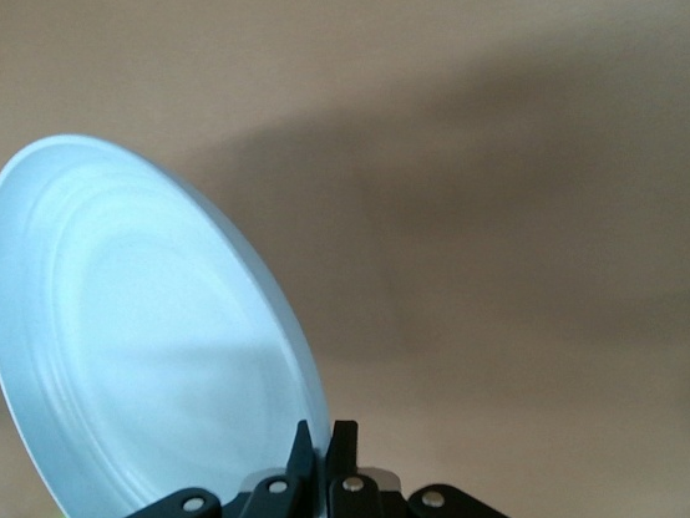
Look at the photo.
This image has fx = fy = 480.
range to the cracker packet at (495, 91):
not in frame
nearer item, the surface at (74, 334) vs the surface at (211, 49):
the surface at (74, 334)
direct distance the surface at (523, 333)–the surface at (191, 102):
0.314 m
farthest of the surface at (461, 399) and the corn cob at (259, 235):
not visible
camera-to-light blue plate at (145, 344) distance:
0.204 m
